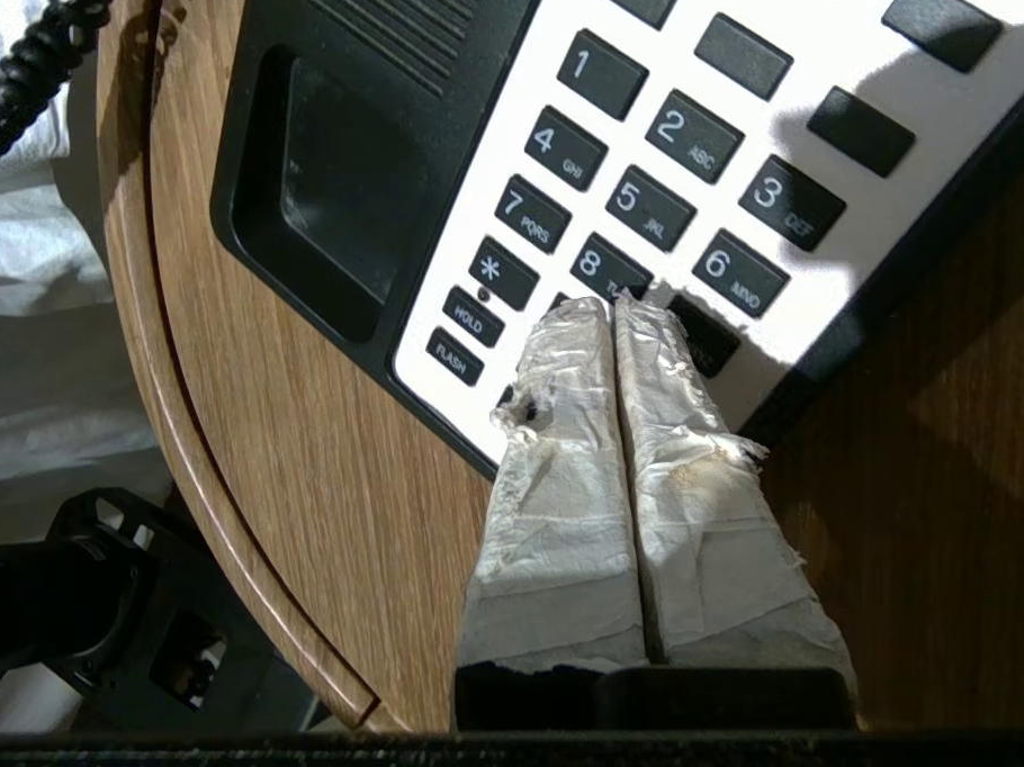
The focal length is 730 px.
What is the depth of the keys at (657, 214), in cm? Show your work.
Actual size ≈ 1.4 cm
Edge pixels: (617, 186), (682, 232)
Size in the image = √((682 - 617)² + (232 - 186)²) = 80 px
Depth = focal length · actual size / size in the image = 730 · 1.4 / 80 = 12.8 cm
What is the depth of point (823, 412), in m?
0.168
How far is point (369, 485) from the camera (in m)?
0.238
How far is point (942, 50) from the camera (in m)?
0.103
